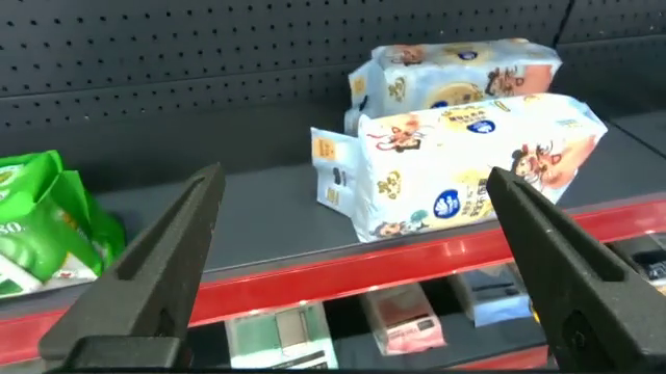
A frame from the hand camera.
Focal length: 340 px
Depth to point (504,194), please. Give it in metres. Answer in JSON.
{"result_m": 0.120}

How far away does point (531,32) sit from the point where this was shot in metres? Answer in JSON.
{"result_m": 0.530}

Order point (644,156) and point (128,81) by distance to the camera: which is closest? Answer in JSON.
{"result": "point (644,156)"}

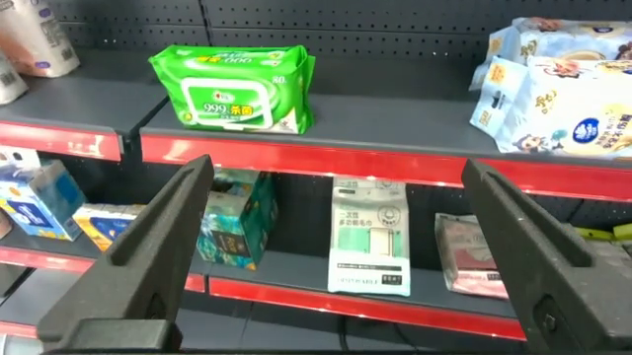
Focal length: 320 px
Depth to point (555,326), please. Give it in metres. Answer in JSON.
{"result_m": 0.079}

How far away does point (71,92) sit from the point where this was shot in metres? Answer in JSON.
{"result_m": 0.586}

Order point (330,192) and point (346,257) by distance to the camera: which is closest? Answer in JSON.
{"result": "point (346,257)"}

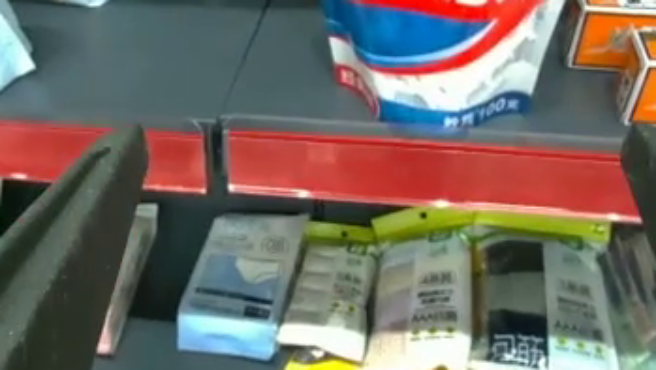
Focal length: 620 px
Depth to point (288,62), please. Give it in metres. Answer in JSON.
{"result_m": 0.424}

How far away does point (282,19) sit from the point where this was shot in metres? Answer in JSON.
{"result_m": 0.466}

Order point (598,158) and point (185,318) by distance to the camera: which is closest? Answer in JSON.
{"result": "point (598,158)"}

